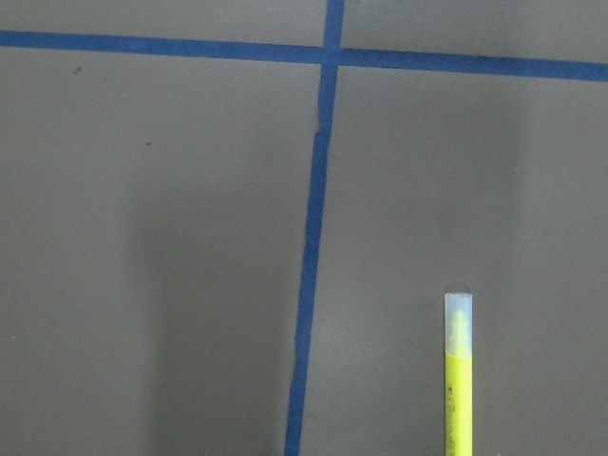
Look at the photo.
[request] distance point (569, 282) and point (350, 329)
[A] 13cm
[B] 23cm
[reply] A
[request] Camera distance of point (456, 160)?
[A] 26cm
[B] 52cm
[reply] A
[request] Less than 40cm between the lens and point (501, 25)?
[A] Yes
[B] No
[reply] A
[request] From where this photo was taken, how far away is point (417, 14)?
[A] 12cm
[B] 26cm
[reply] B
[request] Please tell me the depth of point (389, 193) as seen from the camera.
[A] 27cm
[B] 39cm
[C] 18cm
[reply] A
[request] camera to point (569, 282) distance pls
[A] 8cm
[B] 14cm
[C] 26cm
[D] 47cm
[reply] C
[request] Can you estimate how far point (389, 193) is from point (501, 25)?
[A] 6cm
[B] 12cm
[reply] B
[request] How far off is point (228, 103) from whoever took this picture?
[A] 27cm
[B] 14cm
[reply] A
